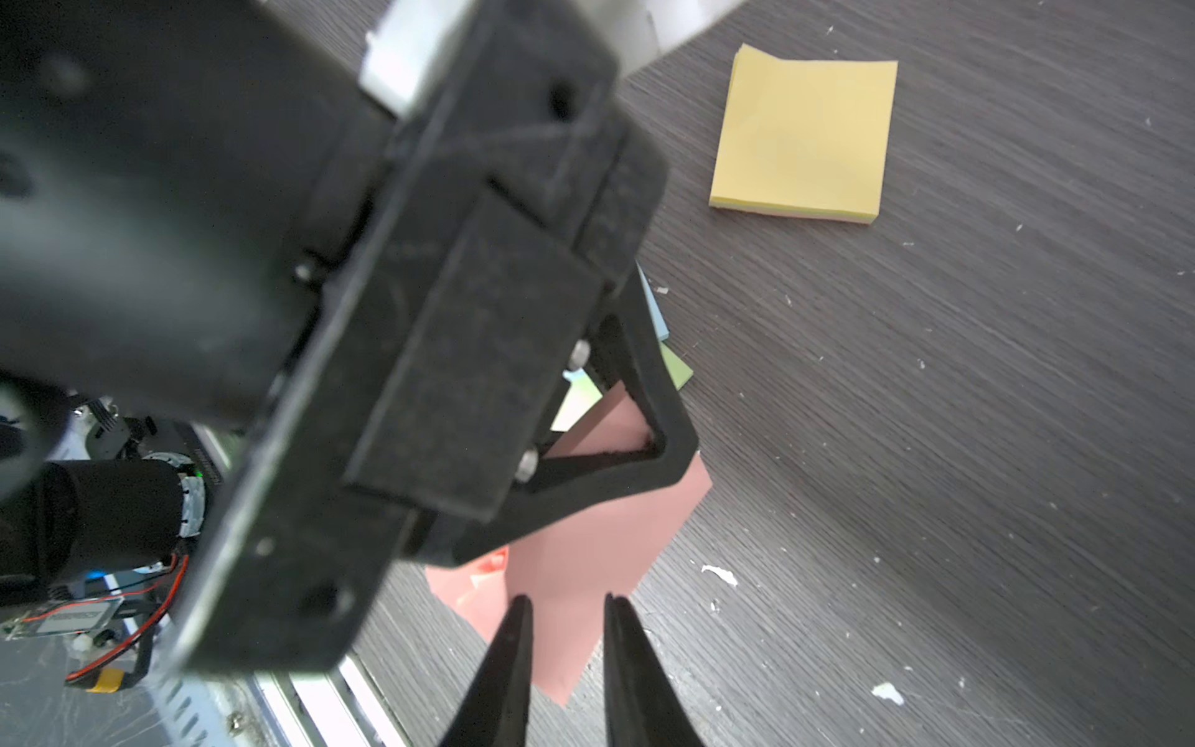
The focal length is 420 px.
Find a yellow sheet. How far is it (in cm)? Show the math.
Location: (803, 146)
Opposite edges: (793, 215), (812, 61)
Span in pixels = sqrt((812 - 793)^2 + (215 - 61)^2) = 155 px
Real span: about 7.5 cm
Depth = focal length * real span / span in pixels = 420 * 7.5 / 155 = 20.3 cm
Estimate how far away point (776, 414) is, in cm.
19.8
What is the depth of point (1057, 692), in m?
0.159
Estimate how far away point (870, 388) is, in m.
0.189
